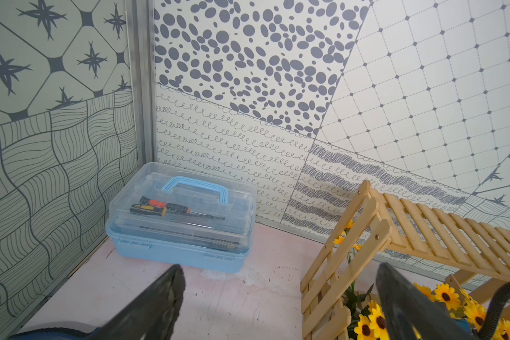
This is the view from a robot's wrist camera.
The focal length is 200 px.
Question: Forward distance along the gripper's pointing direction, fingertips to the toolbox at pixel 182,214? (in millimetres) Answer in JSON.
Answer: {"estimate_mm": 251}

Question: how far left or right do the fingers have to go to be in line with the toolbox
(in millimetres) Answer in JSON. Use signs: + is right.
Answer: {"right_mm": -197}

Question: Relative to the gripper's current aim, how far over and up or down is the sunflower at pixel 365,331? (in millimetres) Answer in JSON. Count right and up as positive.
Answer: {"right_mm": 133, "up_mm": -270}

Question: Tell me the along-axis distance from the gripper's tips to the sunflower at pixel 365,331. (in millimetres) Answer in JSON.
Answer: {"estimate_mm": 102}

